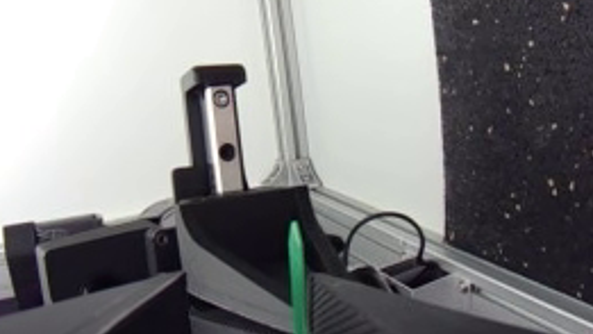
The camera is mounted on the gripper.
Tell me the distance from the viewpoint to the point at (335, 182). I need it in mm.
It's about 790 mm away.
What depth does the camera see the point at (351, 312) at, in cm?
The point at (351, 312) sits about 8.3 cm away.
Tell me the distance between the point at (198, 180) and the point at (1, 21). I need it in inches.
Close to 24.9 in.
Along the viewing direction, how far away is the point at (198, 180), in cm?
19.4 cm, roughly.
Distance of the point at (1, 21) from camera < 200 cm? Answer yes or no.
yes
